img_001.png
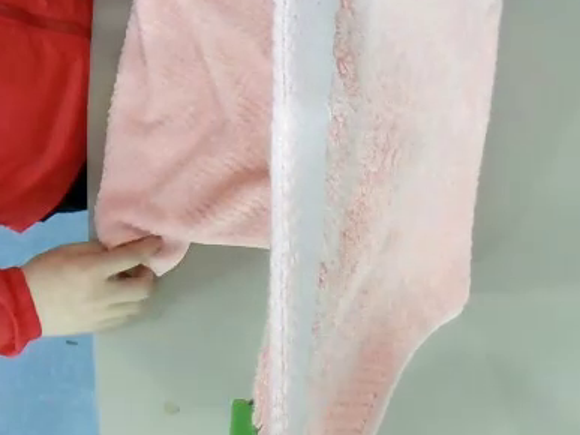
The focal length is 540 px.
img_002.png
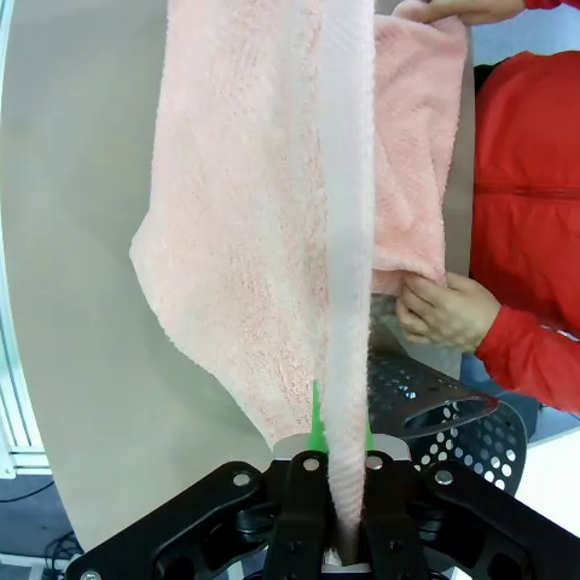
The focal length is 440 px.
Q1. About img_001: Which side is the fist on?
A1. left

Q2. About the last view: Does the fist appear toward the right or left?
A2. right

